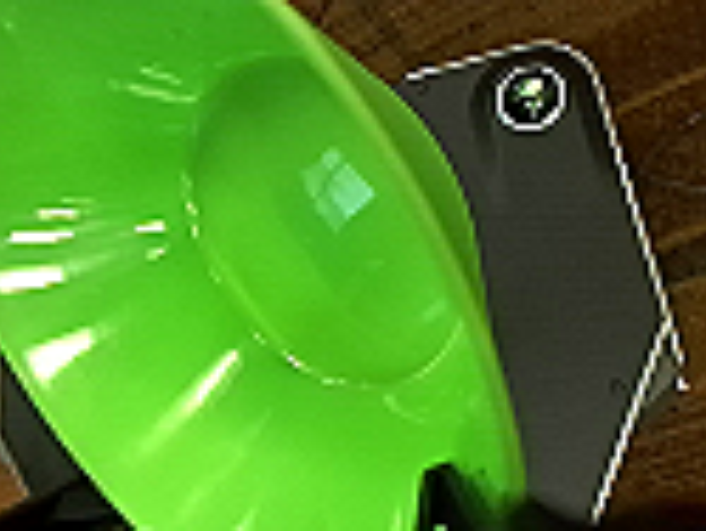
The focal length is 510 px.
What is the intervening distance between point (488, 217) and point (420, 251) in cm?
29.0

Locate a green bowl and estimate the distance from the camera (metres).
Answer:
(200, 245), 0.201 metres

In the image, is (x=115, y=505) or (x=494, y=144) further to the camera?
(x=494, y=144)

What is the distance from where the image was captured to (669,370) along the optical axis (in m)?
0.376

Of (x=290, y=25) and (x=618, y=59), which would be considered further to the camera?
(x=618, y=59)

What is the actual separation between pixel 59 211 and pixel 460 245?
15.1 centimetres

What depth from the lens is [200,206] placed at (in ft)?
0.640

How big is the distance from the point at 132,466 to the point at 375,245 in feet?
0.382

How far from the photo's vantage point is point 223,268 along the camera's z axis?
201 millimetres

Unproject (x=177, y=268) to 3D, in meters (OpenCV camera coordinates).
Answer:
(-0.067, 0.001, 0.201)

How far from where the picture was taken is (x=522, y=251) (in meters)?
0.417

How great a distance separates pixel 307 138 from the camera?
0.551 ft

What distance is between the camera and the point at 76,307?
0.625 feet

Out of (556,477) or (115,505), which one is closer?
(115,505)

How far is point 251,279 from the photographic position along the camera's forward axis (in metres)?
0.198

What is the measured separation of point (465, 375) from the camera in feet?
0.494

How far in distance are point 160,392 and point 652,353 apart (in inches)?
13.51

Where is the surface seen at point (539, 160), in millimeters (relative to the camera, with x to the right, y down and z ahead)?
(157, -88, 421)
